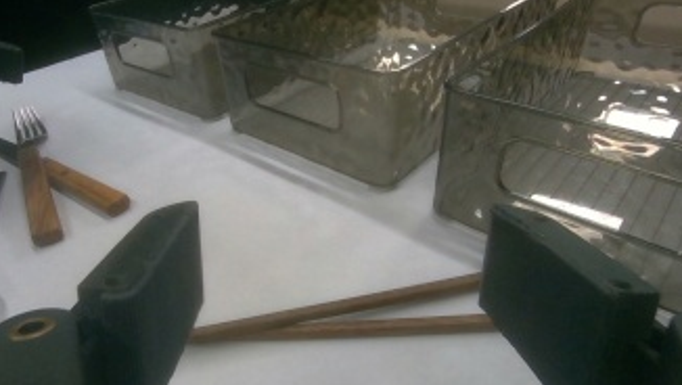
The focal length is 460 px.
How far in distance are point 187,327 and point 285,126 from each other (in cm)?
23.2

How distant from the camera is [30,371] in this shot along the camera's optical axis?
5.4 cm

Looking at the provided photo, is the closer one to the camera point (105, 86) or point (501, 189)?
point (501, 189)

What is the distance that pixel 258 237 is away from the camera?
0.829 feet

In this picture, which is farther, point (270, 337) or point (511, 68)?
point (511, 68)

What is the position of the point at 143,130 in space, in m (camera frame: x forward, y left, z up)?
(0.362, 0.163, 0.051)

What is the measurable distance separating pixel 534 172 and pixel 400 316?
0.422 feet

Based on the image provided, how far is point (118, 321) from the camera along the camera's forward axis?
65mm

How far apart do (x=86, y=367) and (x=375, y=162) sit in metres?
0.221

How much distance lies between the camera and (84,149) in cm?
33.9

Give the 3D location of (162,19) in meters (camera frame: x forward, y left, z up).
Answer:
(0.459, 0.186, 0.179)

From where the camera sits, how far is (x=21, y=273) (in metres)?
0.230

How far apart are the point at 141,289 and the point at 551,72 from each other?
36.1cm

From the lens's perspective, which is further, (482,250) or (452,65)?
(452,65)

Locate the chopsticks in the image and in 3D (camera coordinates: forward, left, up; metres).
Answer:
[346,325], at (0.199, -0.002, -0.058)

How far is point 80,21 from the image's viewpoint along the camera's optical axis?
0.718 metres

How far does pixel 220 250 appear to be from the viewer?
0.244 metres

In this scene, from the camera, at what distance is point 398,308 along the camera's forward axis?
0.211 m
